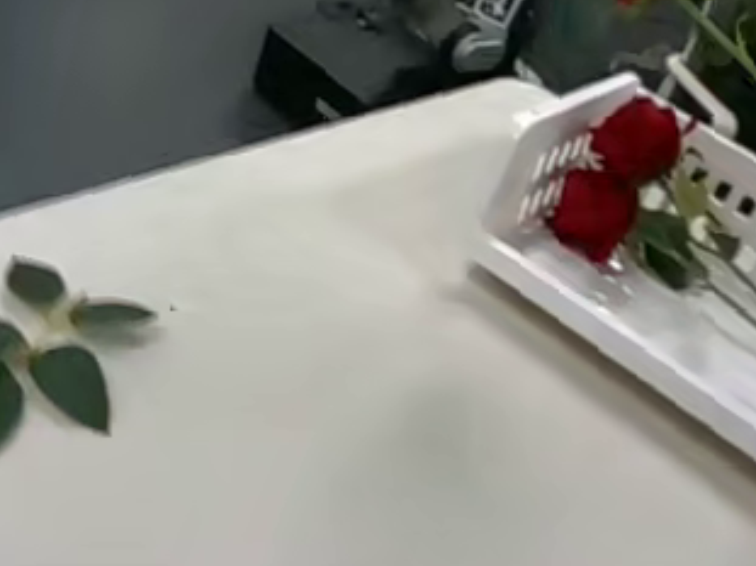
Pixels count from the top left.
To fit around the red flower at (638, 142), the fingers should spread 68mm.
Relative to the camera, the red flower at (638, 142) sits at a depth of 762mm.
